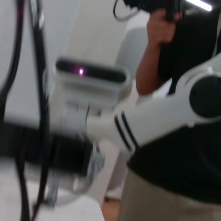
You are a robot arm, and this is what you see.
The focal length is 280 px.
1. Taking pixel (4,196) as the closer one, how much farther is pixel (104,8)?
~0.88 m
2. the camera and pixel (4,27) more than 0.3 m apart?
Yep
3. What's the as-the-crow-flies distance from pixel (121,29) to pixel (89,16)?
~0.18 m
4. Pixel (61,8) is how far from the camera?
~0.62 m
5. Guess how far pixel (121,29) is from the lens.
~1.48 m
